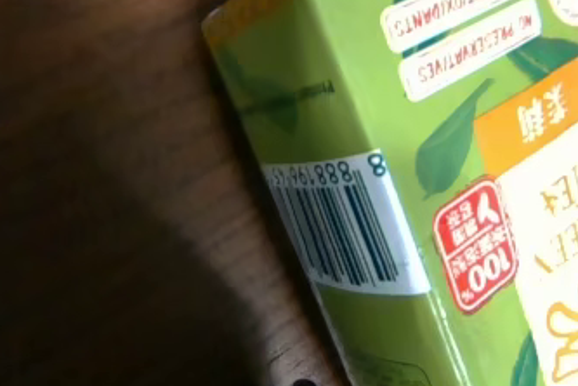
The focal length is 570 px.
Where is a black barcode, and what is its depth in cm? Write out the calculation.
Position in the image: (328, 216)
Opposite edges: (319, 186), (360, 286)
Size in pixels = sqrt((360 - 319)**2 + (286 - 186)**2) = 108 px
Real size ~ 1.5 cm
Distance = focal length * real size / size in pixels = 570 * 1.5 / 108 = 7.9 cm
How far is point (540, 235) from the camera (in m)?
0.08
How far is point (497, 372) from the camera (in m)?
0.08
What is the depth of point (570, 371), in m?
0.09
